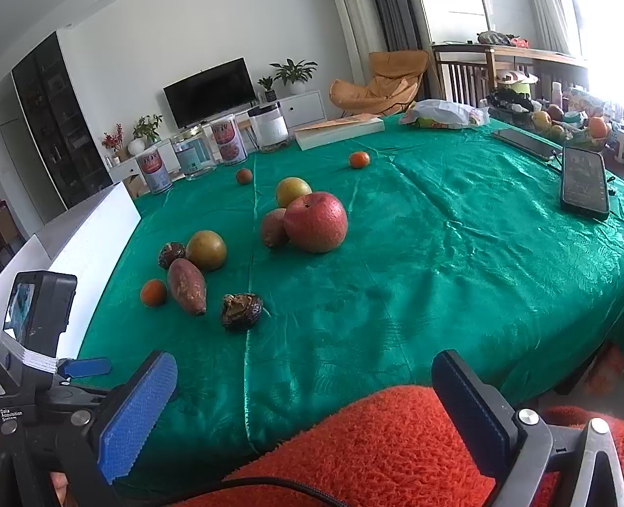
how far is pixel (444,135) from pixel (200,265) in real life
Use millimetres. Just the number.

544

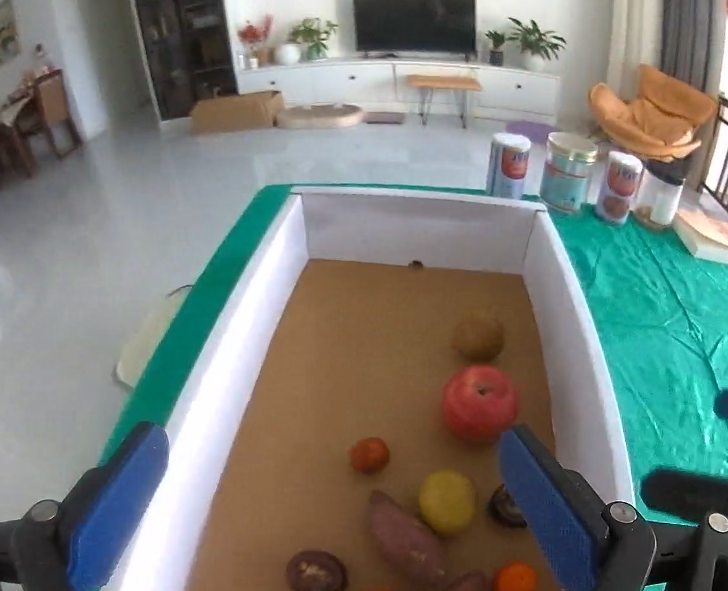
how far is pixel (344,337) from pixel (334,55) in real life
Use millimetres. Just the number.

2880

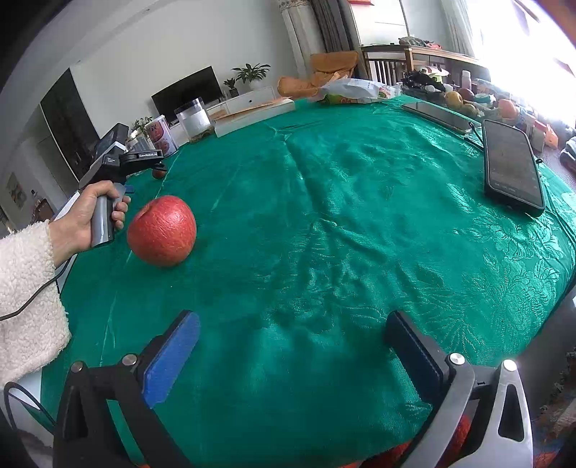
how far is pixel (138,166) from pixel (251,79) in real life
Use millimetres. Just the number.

2701

